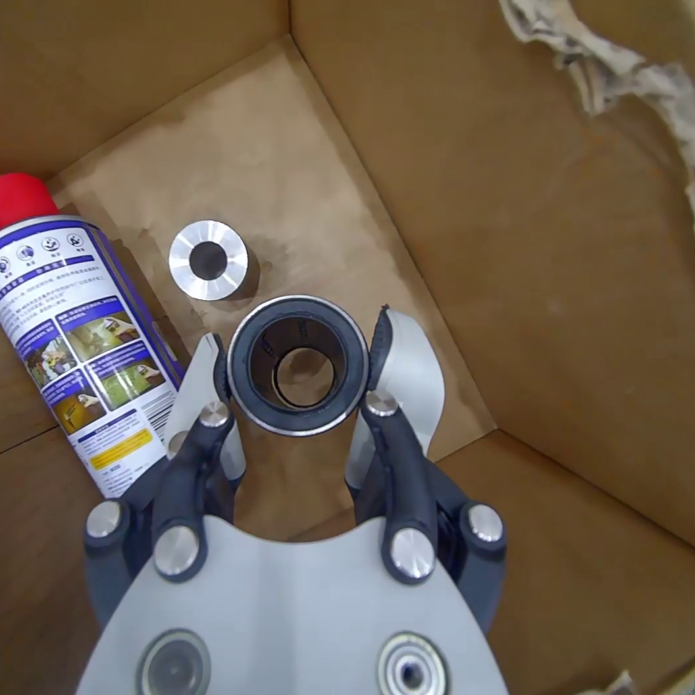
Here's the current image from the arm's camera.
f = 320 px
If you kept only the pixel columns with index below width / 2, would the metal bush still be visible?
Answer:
Yes.
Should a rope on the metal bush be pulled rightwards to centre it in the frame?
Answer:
Yes.
